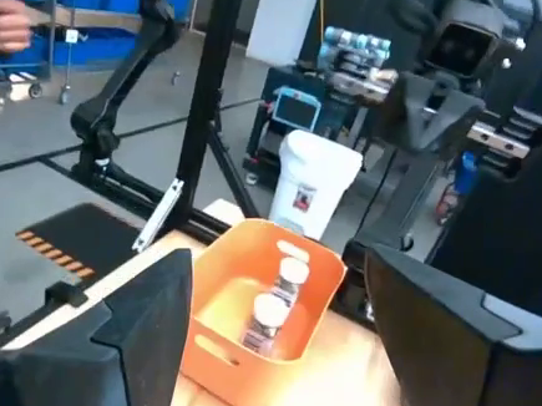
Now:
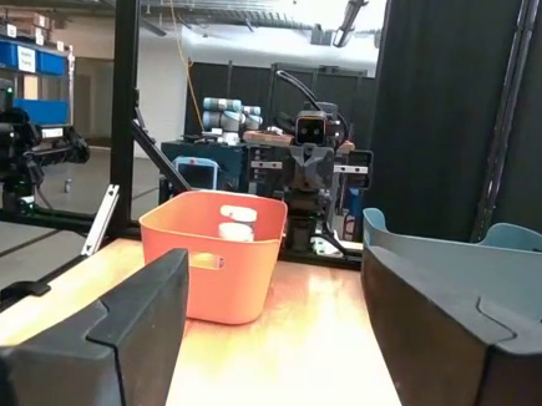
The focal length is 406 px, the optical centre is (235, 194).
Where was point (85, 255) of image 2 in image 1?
[135, 251]
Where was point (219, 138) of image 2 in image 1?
[331, 78]
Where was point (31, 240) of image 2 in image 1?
[131, 133]
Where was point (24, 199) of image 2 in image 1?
[98, 162]
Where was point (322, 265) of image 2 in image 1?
[368, 327]
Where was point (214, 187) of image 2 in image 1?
[312, 129]
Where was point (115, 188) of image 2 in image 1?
[179, 184]
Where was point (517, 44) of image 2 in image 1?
out of view
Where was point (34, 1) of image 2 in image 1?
out of view
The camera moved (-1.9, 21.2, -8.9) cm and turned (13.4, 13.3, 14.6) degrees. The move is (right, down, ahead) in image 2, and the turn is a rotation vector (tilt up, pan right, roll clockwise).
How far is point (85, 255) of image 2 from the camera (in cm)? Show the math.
Match in image 1: (135, 251)
Lens distortion: small
With the camera's turn undone = (135, 251) rotated by (-13.4, -13.3, -14.6) degrees = (50, 404)
Parallax in y = 404 - 255 = 149 px
Pixels from centre = 404 - 194 = 210 px
Depth = (focal length × move down - pixels from centre × move ahead) / parallax = (406 × 21.2 - 210 × (-8.9)) / 149 = (8607.2 - (-1869)) / 149 = 10476.2 / 149 = 70.3 cm
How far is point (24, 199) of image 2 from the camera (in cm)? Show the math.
Match in image 1: (98, 162)
Lens distortion: small
With the camera's turn undone = (98, 162) rotated by (-13.4, -13.3, -14.6) degrees = (-13, 313)
Parallax in y = 313 - 199 = 114 px
Pixels from centre = 313 - 194 = 119 px
Depth = (focal length × move down - pixels from centre × move ahead) / parallax = (406 × 21.2 - 119 × (-8.9)) / 114 = (8607.2 - (-1059.1)) / 114 = 9666.3 / 114 = 84.8 cm
